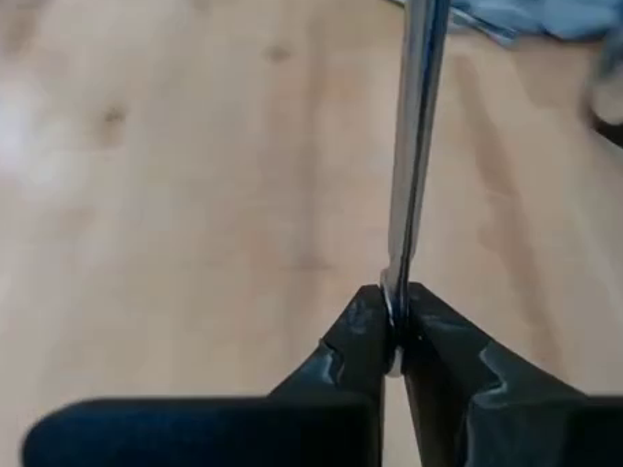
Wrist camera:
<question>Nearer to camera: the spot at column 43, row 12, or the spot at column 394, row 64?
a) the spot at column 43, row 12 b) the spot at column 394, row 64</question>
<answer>b)</answer>
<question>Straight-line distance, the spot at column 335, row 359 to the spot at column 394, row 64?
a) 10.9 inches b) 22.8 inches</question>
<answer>a)</answer>
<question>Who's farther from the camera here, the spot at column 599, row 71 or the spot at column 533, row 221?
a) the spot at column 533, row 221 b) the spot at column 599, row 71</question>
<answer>b)</answer>
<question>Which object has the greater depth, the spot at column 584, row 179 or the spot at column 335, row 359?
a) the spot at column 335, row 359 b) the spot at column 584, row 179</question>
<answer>b)</answer>
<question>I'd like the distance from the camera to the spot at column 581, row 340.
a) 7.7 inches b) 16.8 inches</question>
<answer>a)</answer>
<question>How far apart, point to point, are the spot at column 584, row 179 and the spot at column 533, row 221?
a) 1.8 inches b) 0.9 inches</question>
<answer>a)</answer>
